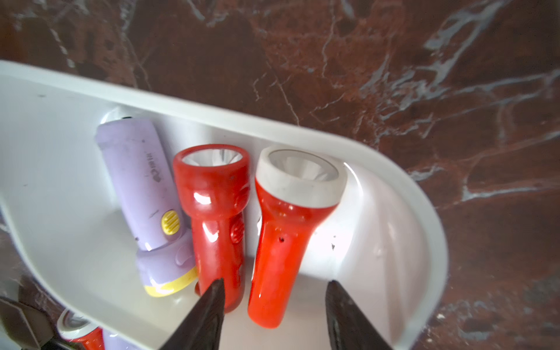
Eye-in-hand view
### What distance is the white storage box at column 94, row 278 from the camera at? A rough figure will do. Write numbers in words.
seventeen centimetres

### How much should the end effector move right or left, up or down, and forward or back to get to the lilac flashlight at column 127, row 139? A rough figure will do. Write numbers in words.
ten centimetres left / five centimetres up / seven centimetres forward

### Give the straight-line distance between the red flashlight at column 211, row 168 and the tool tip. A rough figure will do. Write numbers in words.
seven centimetres

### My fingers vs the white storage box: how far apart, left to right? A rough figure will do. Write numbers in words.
fifteen centimetres left

